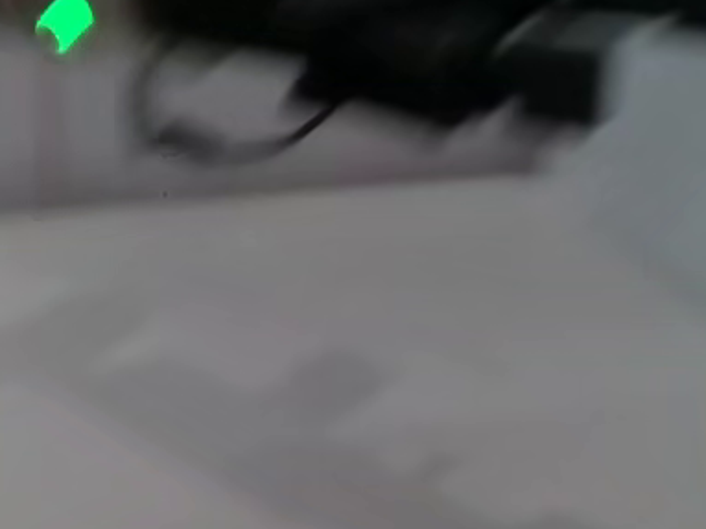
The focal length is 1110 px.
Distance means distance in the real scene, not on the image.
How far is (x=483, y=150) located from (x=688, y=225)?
0.166 metres

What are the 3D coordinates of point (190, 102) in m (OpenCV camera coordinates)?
(-0.104, -0.105, 0.711)

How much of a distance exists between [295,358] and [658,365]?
0.654 ft

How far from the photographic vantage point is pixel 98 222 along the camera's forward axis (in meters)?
0.695

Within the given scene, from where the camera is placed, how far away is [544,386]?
0.594m

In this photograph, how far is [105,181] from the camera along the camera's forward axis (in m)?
0.718

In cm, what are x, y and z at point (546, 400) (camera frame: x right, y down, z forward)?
(9.9, 7.0, 58.2)

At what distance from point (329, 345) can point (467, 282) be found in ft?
0.377

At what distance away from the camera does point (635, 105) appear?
741 mm

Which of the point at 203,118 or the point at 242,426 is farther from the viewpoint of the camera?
the point at 203,118

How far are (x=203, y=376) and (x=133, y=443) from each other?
0.058 meters

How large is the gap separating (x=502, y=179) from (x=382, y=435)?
0.324 metres

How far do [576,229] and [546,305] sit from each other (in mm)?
111

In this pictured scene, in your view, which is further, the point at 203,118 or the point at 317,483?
the point at 203,118

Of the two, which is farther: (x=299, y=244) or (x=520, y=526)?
(x=299, y=244)

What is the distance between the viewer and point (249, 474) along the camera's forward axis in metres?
0.513

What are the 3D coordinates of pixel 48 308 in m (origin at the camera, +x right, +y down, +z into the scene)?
(-0.167, 0.024, 0.607)

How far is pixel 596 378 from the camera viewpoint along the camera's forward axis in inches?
23.85

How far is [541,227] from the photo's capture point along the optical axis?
29.68 inches

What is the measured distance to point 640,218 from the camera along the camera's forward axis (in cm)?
74.5

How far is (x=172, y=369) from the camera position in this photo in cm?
57.2
